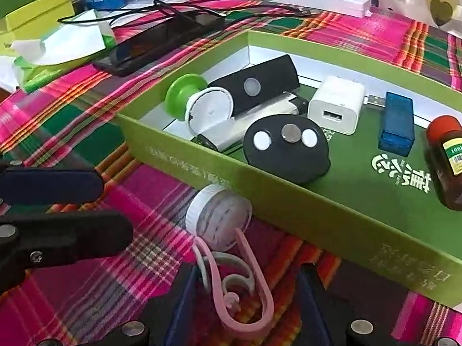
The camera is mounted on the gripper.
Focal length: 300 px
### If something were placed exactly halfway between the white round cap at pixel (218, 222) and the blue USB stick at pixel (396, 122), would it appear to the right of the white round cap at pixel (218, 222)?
yes

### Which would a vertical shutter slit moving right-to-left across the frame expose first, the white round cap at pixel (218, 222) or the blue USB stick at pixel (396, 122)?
the blue USB stick

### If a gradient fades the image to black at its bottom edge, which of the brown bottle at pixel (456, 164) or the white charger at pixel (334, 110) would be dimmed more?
the brown bottle

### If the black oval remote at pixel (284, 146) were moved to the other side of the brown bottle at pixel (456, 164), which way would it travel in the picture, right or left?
right

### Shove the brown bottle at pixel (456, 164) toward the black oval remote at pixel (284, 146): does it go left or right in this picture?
left

